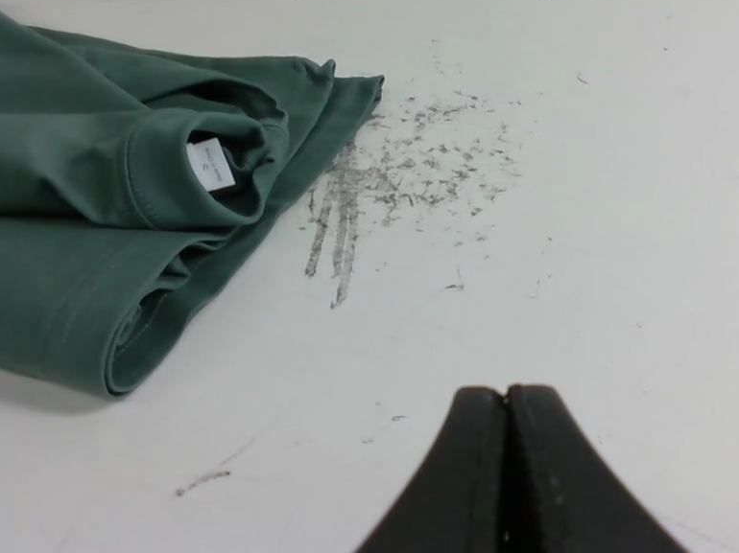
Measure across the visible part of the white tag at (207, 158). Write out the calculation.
Real size ≈ 2.2 cm
Endpoints: (200, 139), (219, 191)
Apparent size = sqrt((219 - 200)^2 + (191 - 139)^2) = 55 px
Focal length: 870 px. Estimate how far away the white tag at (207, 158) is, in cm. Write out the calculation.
Distance = focal length * real size / apparent size = 870 * 2.2 / 55 = 34.8 cm
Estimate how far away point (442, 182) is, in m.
0.412
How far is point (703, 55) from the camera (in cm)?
53.2
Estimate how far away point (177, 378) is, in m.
0.308
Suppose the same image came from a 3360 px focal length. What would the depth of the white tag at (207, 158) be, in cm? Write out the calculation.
Distance = focal length * real size / apparent size = 3360 * 2.2 / 55 = 134.4 cm
